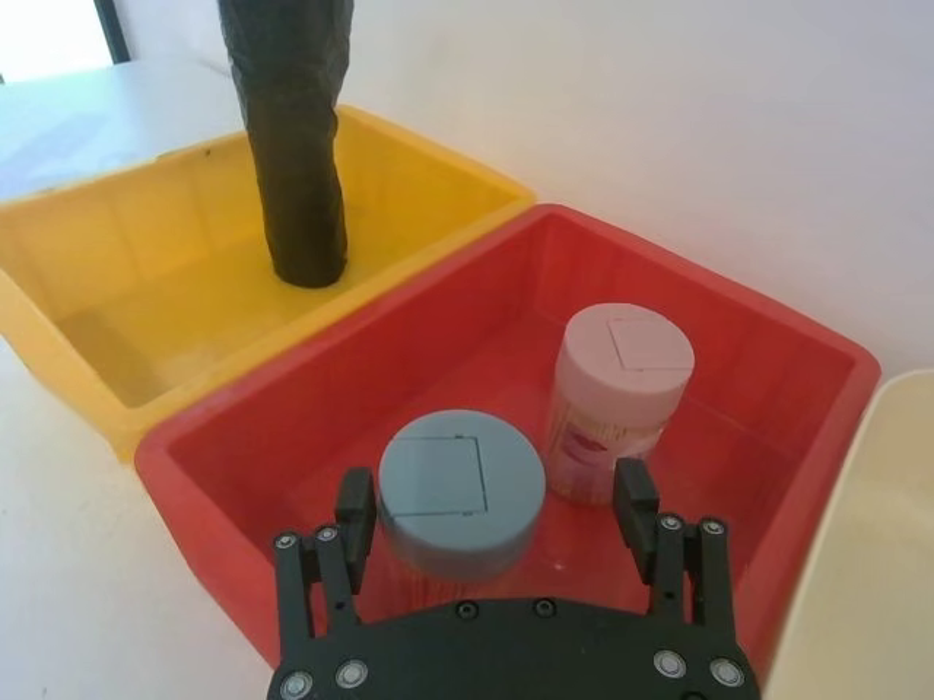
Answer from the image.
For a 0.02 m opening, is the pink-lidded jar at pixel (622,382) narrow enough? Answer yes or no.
No

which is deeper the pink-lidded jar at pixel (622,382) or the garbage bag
The garbage bag

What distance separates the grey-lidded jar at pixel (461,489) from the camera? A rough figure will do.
0.16 m

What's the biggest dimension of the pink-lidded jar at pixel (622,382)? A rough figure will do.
0.09 m

